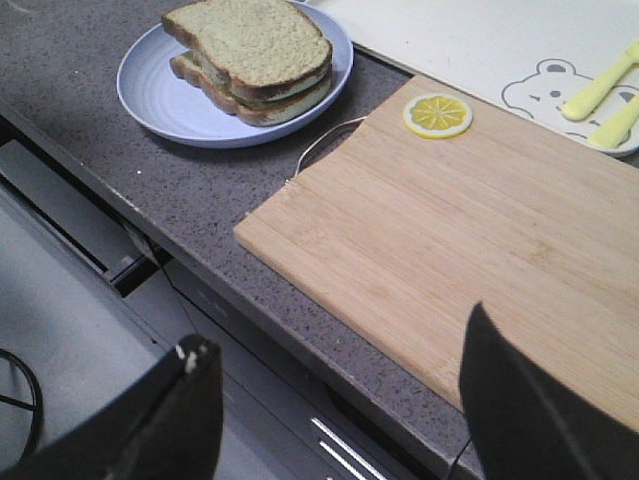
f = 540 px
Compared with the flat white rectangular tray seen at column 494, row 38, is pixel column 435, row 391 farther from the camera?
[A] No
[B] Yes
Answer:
[A] No
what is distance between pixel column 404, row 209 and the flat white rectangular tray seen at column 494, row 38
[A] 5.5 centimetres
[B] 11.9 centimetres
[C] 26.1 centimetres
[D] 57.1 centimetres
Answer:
[C] 26.1 centimetres
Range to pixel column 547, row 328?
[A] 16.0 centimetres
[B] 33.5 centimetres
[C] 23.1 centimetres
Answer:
[B] 33.5 centimetres
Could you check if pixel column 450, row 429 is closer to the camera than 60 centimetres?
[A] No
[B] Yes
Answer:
[B] Yes
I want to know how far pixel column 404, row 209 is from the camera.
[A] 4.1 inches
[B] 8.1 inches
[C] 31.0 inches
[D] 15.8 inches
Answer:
[D] 15.8 inches
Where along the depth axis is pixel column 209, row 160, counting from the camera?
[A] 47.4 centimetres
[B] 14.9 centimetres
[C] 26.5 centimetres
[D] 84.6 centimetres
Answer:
[A] 47.4 centimetres
